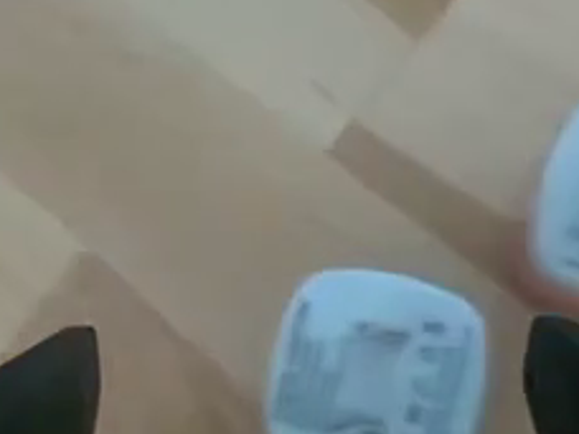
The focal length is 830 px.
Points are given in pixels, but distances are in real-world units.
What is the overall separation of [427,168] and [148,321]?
0.199 ft

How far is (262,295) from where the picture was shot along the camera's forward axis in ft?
0.513

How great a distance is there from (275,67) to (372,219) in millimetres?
36

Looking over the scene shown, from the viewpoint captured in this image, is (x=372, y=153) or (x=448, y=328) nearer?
(x=448, y=328)

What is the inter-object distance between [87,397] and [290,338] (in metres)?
0.033

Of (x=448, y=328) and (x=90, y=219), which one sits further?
(x=90, y=219)

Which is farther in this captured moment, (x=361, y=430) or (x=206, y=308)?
(x=206, y=308)

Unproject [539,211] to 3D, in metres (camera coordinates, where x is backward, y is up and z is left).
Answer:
(-0.118, 0.001, -0.035)

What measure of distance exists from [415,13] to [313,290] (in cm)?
6.8

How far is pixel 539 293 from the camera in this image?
0.149m

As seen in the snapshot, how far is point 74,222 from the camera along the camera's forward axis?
16.5cm

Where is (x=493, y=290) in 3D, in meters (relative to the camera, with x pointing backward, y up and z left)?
(-0.150, -0.013, -0.037)

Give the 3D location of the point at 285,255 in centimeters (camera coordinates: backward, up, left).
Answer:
(-15.7, -0.7, 0.1)

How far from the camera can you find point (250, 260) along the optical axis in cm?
15.8

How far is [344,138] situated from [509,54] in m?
0.035

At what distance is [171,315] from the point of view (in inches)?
6.23

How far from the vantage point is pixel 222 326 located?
157 mm

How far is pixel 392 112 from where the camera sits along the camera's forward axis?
159mm

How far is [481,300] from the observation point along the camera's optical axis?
0.492ft

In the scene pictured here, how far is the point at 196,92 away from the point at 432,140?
48 millimetres

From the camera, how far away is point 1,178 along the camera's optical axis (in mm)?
169
